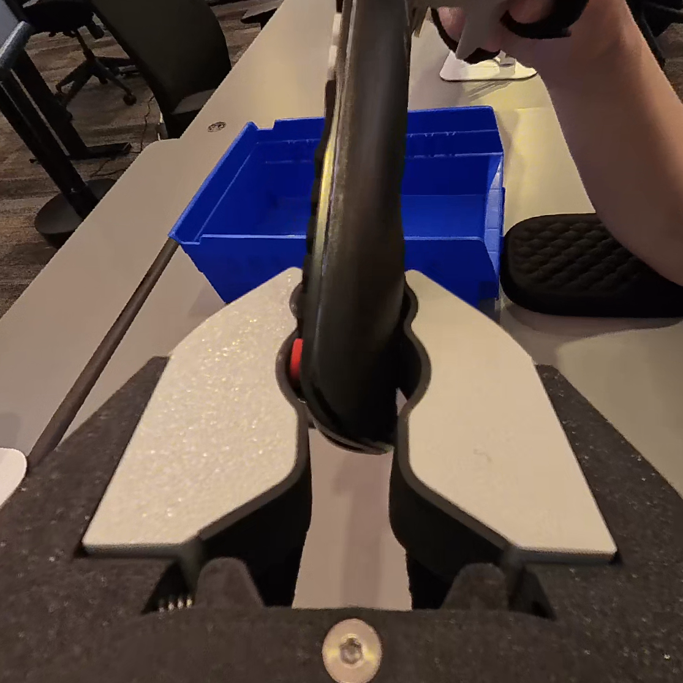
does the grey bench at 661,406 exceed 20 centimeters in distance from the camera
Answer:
Yes
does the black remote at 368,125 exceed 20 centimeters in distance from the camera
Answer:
No
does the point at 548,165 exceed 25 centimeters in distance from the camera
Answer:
Yes
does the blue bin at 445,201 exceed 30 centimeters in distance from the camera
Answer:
Yes
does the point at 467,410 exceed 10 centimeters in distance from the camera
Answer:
No
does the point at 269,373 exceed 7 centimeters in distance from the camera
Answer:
Yes
